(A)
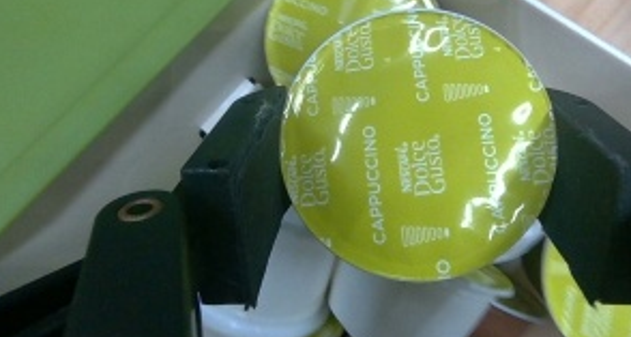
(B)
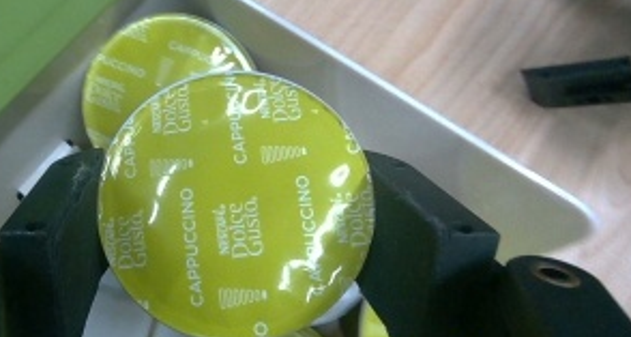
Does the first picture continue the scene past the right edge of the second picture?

no

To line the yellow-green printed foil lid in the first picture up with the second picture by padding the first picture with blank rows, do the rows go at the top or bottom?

top

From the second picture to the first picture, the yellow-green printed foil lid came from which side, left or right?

left

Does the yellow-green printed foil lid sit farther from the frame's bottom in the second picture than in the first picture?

no

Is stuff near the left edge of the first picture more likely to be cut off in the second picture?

yes

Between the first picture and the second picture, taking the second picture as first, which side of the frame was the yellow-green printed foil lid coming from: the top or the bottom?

the bottom

